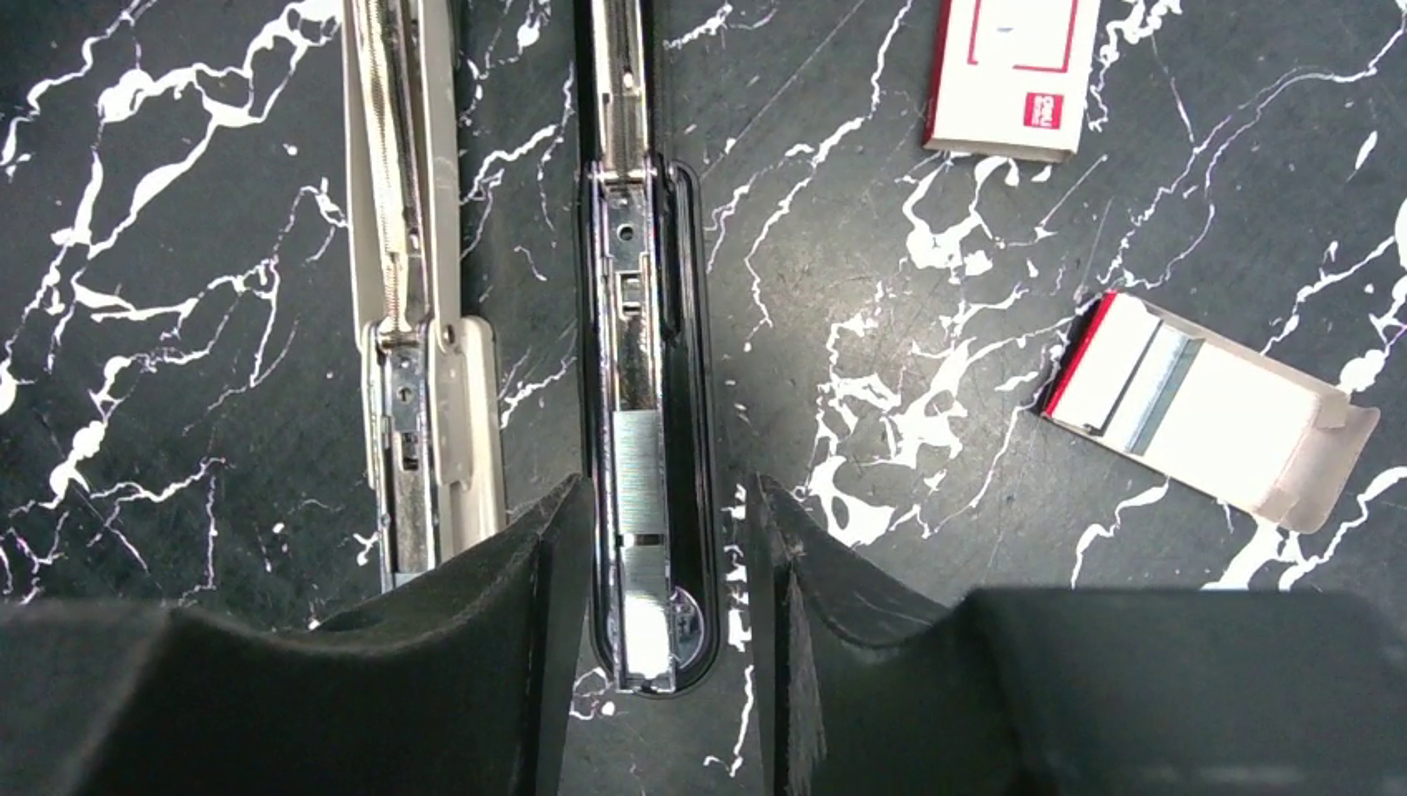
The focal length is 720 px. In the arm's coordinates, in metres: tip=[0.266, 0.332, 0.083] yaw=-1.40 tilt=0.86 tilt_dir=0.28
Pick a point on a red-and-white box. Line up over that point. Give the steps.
Red-and-white box: pixel (1012, 53)
Going straight down, the gripper lands at: (692, 467)
Gap right in the picture ≈ 0.086 m
Gap up in the picture ≈ 0.111 m
Picture right, in the arm's axes = (cos(yaw), sin(yaw)) = (cos(-1.40), sin(-1.40)) = (0.170, -0.985)
Picture up, in the arm's axes = (-sin(yaw), cos(yaw)) = (0.985, 0.170)
Move = gap right · picture right + gap up · picture up = 0.086 · (0.170, -0.985) + 0.111 · (0.985, 0.170) = (0.124, -0.066) m
Target = tip + move = (0.266, 0.332) + (0.124, -0.066) = (0.390, 0.266) m
Length of the move = √(0.124² + (-0.066)²) = 0.140 m
Already lined up (within 0.02 m)? 0.140 ≥ 0.02, so no
